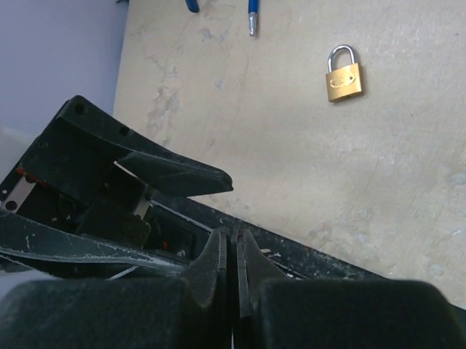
Is the brass padlock at pixel (341, 78) small enough across to fit a 0.014m opening?
A: Yes
B: No
-> B
